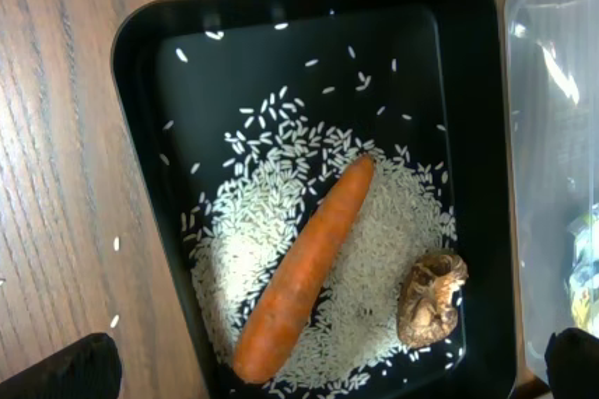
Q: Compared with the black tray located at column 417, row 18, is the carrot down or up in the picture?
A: down
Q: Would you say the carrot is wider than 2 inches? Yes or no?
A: no
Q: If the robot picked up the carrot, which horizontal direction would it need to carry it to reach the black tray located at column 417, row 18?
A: right
